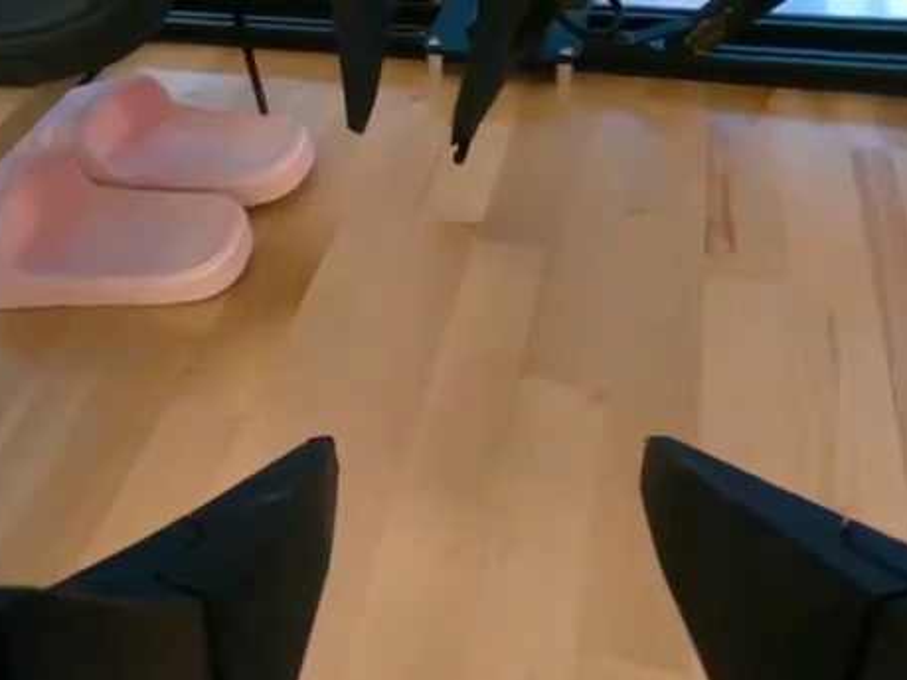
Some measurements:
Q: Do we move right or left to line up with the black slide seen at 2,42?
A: left
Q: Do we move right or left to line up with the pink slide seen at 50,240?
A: left
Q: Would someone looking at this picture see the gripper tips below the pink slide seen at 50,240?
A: yes
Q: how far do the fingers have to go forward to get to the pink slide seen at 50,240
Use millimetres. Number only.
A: 339
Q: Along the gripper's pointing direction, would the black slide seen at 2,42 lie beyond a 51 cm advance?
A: no
